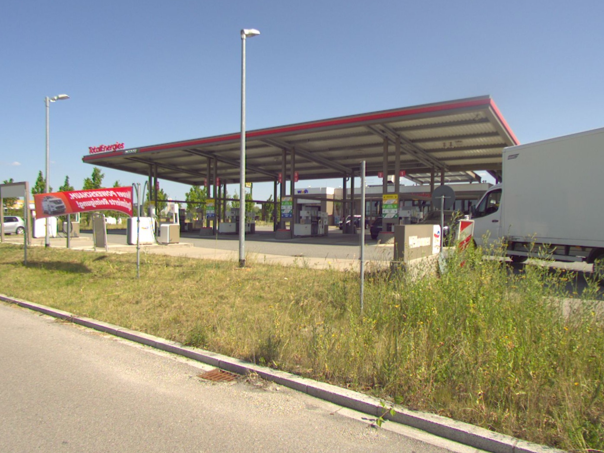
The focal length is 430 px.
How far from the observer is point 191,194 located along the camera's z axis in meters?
59.4

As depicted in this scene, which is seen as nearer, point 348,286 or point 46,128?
point 348,286

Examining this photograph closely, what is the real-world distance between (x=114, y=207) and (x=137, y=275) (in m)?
2.22

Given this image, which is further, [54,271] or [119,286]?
[54,271]

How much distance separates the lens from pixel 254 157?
31.6 meters

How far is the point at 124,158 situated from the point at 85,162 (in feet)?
18.4

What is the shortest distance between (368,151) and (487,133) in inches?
300

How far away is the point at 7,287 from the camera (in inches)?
405

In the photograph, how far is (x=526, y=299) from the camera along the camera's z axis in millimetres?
5098

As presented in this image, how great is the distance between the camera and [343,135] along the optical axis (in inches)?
968

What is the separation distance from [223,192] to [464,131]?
25181mm

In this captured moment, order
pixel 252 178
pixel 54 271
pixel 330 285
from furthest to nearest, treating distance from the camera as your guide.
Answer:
pixel 252 178 > pixel 54 271 > pixel 330 285

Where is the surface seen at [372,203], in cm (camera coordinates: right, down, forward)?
(798, -255, 4872)

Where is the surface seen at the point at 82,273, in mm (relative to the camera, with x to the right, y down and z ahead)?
(-5439, 1131, 10546)

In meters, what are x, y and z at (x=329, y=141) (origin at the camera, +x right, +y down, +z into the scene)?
(1.63, -4.94, 25.88)

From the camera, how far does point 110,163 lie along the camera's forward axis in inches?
1460

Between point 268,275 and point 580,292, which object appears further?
point 268,275

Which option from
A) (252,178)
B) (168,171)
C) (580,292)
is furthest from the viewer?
(252,178)

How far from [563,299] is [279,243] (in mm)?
19604

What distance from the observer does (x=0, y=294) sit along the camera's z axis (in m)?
9.37

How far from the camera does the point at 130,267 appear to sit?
10.6 m

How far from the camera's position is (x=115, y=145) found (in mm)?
33149

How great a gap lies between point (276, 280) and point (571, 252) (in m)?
6.97
